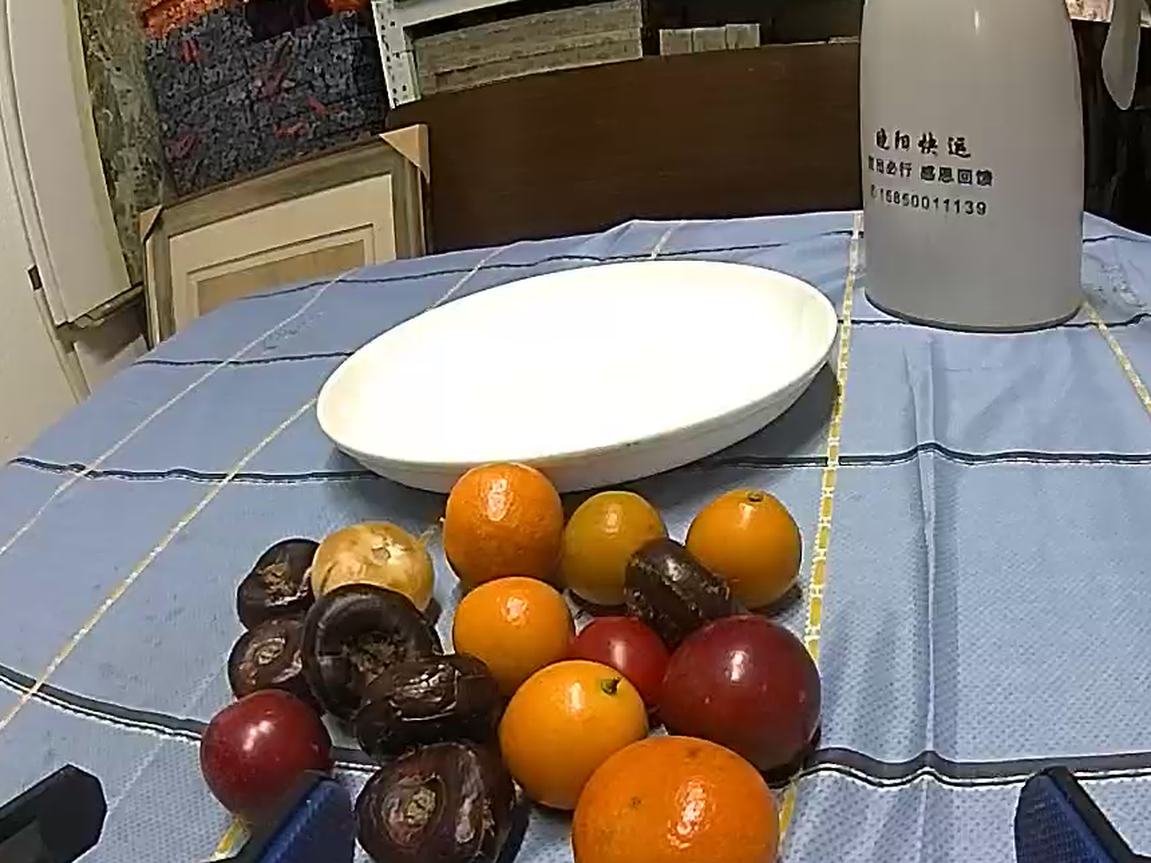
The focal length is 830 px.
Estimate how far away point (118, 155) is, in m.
1.221
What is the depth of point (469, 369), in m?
0.449
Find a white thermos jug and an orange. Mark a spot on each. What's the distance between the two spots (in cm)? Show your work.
White thermos jug: at (975, 87), depth ≈ 37.1 cm
Orange: at (677, 834), depth ≈ 15.9 cm
Gap across the image ≈ 33.9 cm
Depth gap = 37.1 - 15.9 = 21.2 cm
Straight-line distance = √(gap across the image² + depth gap²) = √(33.9² + 21.2²) = 40.0 cm
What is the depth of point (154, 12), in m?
1.156
